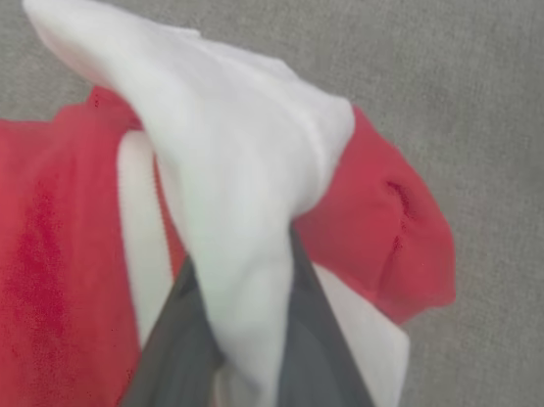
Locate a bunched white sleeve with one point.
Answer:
(229, 106)

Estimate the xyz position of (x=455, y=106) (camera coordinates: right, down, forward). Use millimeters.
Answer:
(93, -50, 243)

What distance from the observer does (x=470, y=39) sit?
0.27 m

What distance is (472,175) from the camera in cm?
22.7

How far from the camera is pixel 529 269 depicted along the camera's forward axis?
8.39 inches

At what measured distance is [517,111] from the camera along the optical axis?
25.1cm

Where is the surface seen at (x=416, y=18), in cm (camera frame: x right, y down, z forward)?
(8.1, -10.5, 26.8)

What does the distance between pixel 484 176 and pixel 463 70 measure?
65 millimetres

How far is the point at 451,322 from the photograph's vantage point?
19.6 cm

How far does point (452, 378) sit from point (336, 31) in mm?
177

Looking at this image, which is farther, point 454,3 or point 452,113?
point 454,3

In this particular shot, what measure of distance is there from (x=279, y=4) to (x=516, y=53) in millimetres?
137

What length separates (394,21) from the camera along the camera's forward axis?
26.4cm

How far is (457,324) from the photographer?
0.642 ft

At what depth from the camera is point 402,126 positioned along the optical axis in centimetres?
23.1

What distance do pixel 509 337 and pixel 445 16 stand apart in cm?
17.9
